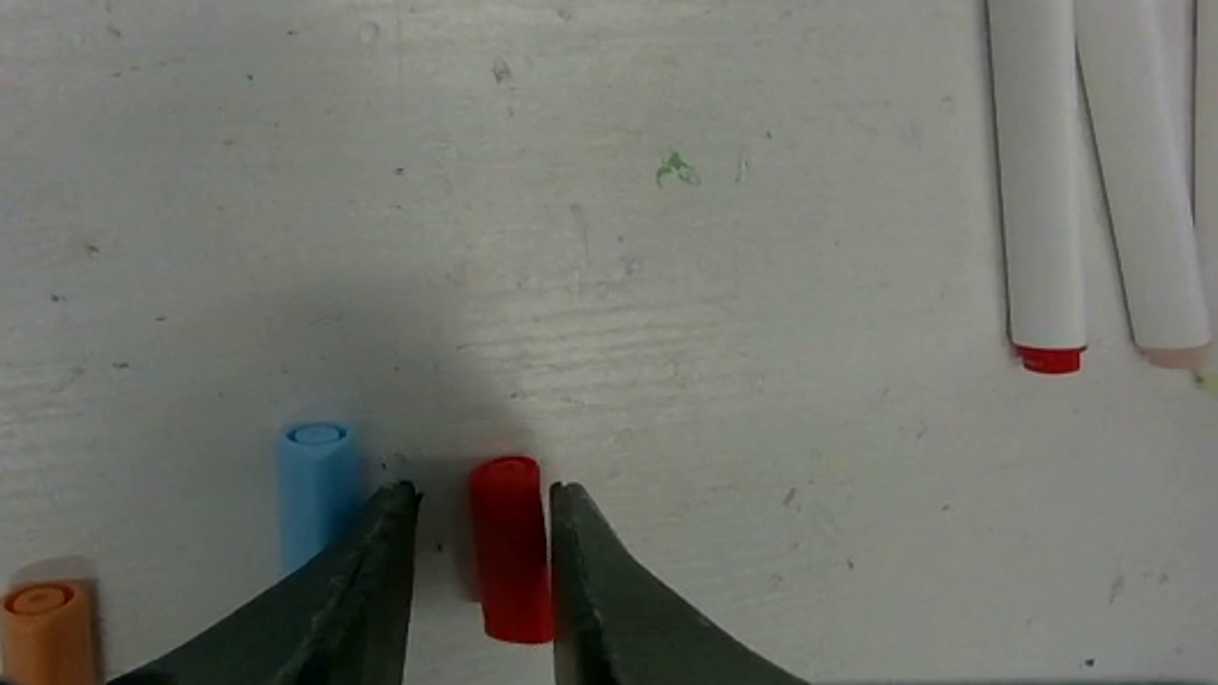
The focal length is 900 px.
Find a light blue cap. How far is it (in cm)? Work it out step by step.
Position in the image: (317, 483)
Edges: (281, 498), (364, 496)
Size in the image = √((364 - 281)² + (498 - 496)²) = 83 px
True size ≈ 1.3 cm
Depth = focal length × true size / size in the image = 900 × 1.3 / 83 = 14.1 cm
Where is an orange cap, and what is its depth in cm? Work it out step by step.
Position in the image: (47, 635)
Edges: (1, 643), (100, 643)
Size in the image = 100 - 1 = 99 px
True size ≈ 1.4 cm
Depth = focal length × true size / size in the image = 900 × 1.4 / 99 = 12.7 cm
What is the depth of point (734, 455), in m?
0.168
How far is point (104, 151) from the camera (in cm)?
12.3
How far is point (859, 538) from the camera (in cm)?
18.3
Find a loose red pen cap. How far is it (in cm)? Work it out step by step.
Position in the image: (513, 547)
Edges: (500, 457), (519, 643)
Size in the image = √((519 - 500)² + (643 - 457)²) = 187 px
True size ≈ 3.3 cm
Depth = focal length × true size / size in the image = 900 × 3.3 / 187 = 15.9 cm
